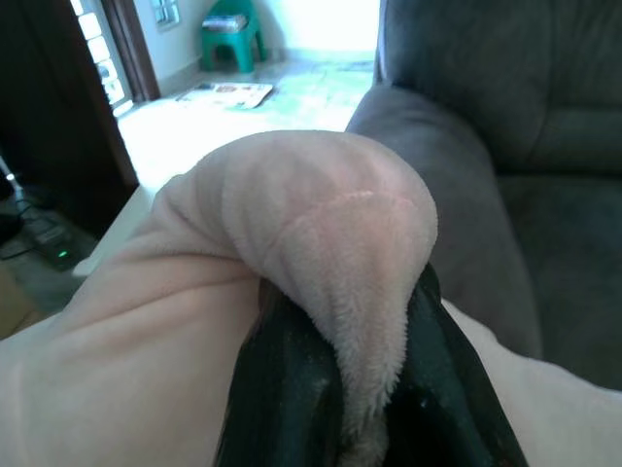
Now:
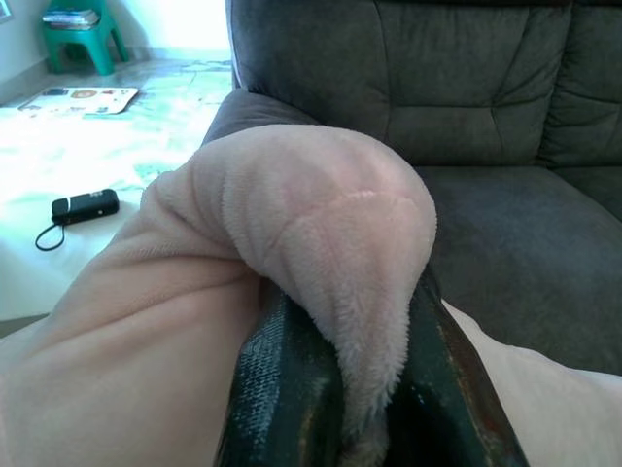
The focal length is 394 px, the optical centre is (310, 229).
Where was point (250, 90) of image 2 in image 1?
[394, 85]
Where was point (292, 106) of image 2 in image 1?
[437, 102]
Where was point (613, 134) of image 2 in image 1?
out of view
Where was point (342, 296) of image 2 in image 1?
moved
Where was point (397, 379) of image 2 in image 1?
on the gripper
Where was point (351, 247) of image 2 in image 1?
moved
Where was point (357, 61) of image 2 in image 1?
[517, 56]
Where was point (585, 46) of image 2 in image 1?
out of view
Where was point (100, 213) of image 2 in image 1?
hidden
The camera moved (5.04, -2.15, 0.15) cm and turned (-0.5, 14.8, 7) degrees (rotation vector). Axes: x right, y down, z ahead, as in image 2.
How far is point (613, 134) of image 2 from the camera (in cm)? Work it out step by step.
Same point in image 1: out of view, so can't triangulate
Depth by eye ≈ 87.2 cm
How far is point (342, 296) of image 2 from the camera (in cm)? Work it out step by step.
Same point in image 1: it moved, so can't triangulate
Depth by eye ≈ 5.7 cm
